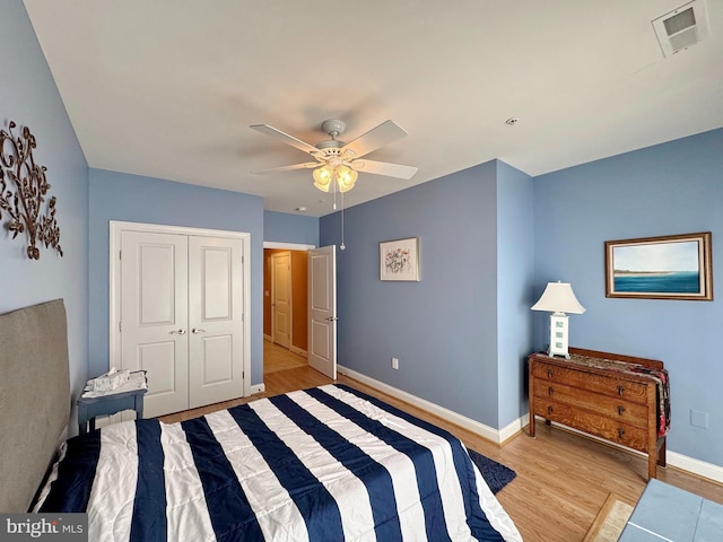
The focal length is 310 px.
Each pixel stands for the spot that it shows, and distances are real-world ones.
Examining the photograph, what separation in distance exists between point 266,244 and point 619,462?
450 cm

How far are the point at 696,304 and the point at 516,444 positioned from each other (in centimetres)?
176

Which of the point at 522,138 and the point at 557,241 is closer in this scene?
the point at 522,138

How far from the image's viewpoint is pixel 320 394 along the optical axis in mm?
2301

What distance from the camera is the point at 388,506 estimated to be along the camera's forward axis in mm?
1329

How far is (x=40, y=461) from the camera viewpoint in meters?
1.13

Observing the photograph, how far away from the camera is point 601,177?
2752 millimetres

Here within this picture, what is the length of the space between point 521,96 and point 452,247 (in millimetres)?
1531

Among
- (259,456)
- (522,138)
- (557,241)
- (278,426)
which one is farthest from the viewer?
(557,241)

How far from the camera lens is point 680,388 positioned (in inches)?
92.7

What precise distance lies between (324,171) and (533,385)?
2.61m

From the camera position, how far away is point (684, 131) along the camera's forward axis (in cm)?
224

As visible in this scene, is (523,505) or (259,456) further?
(523,505)

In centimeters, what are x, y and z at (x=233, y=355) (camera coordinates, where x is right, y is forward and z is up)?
(-152, 366, -100)

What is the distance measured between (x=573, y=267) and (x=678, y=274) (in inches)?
27.6

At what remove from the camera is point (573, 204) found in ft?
9.58

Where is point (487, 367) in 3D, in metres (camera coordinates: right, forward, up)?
(1.14, 2.80, -0.88)

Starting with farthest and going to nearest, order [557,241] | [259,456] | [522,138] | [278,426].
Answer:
[557,241] > [522,138] > [278,426] > [259,456]

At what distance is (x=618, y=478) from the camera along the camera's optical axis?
2.25 meters

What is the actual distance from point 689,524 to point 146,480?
2353mm

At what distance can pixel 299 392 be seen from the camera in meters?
2.34

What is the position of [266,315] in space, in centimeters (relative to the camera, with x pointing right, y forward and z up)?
(-232, 749, -108)

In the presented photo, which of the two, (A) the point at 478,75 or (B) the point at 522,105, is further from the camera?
(B) the point at 522,105
